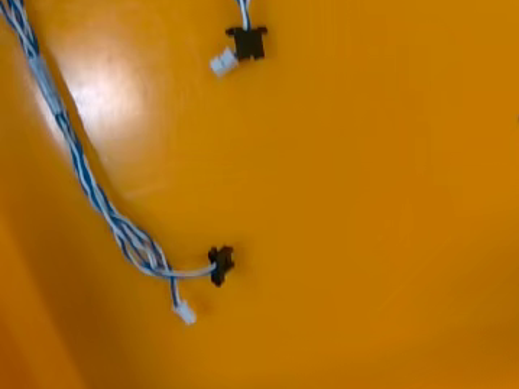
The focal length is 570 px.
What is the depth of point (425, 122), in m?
0.193
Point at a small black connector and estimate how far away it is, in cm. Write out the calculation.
Position in the image: (223, 261)
Edge pixels: (221, 249), (221, 285)
Apparent span = 285 - 249 = 36 px
Physical span ≈ 1.3 cm
Depth = focal length * physical span / apparent span = 570 * 1.3 / 36 = 20.6 cm
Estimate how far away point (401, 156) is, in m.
0.196
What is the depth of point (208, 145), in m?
0.199
